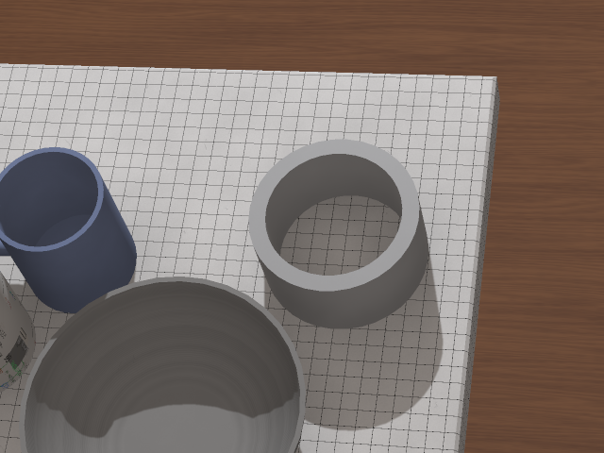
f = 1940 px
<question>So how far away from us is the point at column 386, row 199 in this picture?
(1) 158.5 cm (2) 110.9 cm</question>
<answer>2</answer>
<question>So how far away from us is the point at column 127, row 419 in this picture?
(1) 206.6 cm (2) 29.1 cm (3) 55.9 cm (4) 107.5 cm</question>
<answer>4</answer>
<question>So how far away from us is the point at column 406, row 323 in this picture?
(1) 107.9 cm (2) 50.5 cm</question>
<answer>1</answer>
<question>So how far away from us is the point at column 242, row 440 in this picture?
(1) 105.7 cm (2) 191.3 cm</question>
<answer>1</answer>
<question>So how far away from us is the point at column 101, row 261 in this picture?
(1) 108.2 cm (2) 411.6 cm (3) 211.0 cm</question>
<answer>1</answer>
